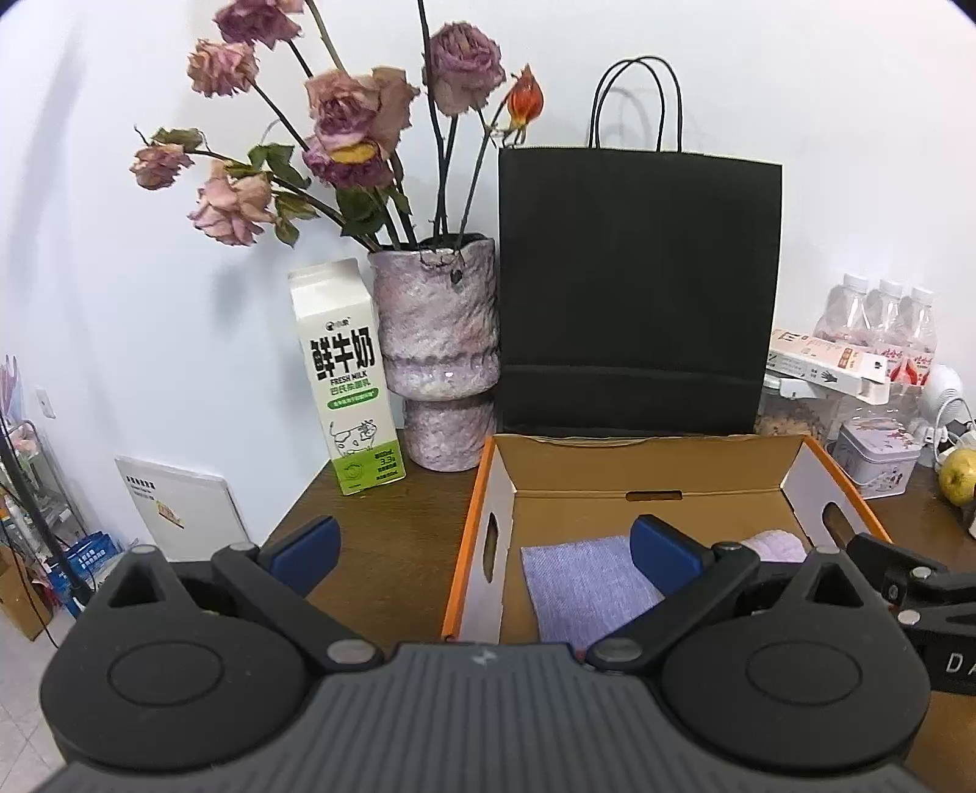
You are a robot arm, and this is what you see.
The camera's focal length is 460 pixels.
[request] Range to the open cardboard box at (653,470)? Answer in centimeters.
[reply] 41.9 cm.
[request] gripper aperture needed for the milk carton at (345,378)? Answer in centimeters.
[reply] 7.2 cm.
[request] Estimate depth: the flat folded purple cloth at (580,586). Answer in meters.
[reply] 0.333 m.
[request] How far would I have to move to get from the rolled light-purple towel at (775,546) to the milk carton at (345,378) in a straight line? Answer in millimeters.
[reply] 399 mm.
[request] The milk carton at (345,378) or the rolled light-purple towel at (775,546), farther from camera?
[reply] The milk carton.
